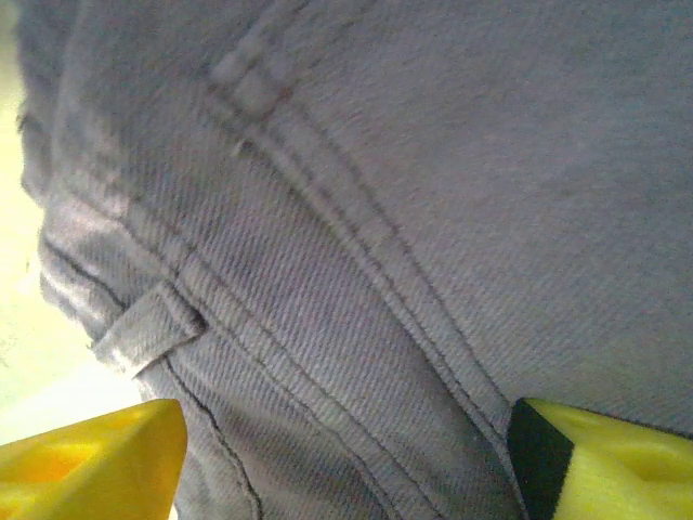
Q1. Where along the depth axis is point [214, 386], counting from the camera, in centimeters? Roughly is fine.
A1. About 10 centimeters.

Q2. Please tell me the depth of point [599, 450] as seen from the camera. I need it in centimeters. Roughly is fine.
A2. About 7 centimeters.

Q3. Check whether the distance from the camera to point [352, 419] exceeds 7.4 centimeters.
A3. Yes.

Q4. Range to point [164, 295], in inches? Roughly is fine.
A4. About 4 inches.

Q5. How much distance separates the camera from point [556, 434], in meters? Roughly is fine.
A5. About 0.07 meters.

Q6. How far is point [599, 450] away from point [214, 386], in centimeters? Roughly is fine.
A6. About 8 centimeters.

